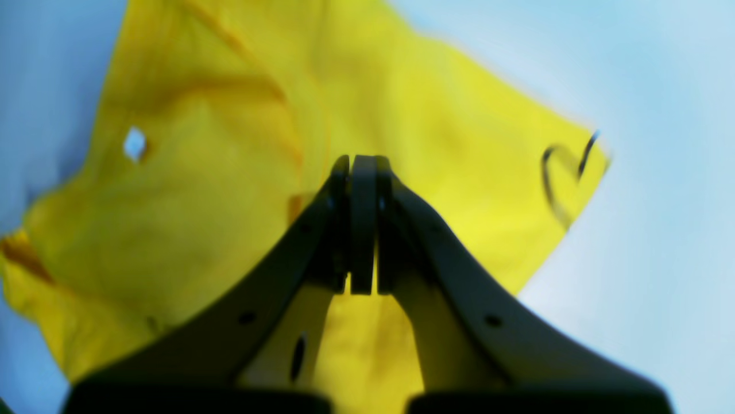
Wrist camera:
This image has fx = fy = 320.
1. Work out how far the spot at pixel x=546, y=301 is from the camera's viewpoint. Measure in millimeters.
About 158 millimeters from the camera.
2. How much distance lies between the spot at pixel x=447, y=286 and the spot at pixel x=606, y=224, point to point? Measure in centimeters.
About 13.4 centimeters, straight-line.
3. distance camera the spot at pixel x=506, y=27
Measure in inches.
The spot at pixel x=506, y=27 sits about 5.9 inches away.
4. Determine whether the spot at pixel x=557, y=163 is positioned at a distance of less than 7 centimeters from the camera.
no
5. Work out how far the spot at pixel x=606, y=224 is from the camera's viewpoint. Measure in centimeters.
Approximately 15.3 centimeters.
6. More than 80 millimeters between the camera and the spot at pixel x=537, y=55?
yes
